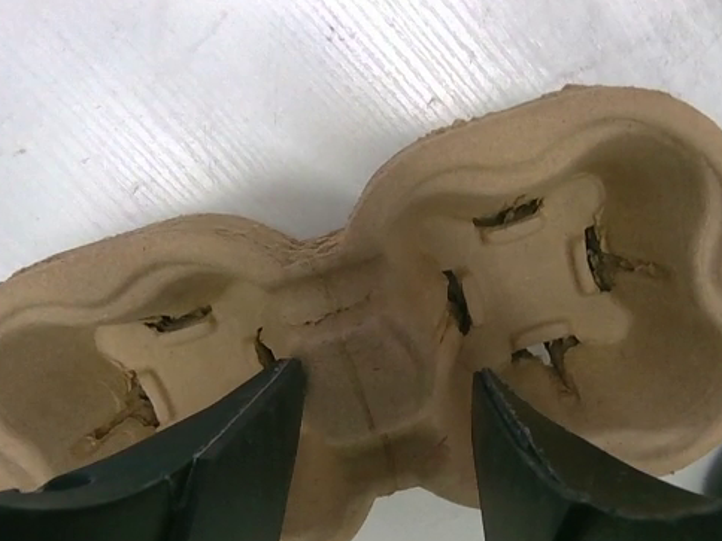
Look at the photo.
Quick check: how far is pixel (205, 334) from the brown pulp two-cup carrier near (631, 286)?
About 13.3 centimeters apart.

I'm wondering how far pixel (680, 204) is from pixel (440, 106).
Approximately 8.5 centimeters.

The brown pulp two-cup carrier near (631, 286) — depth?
I'd say 16.9 centimeters.

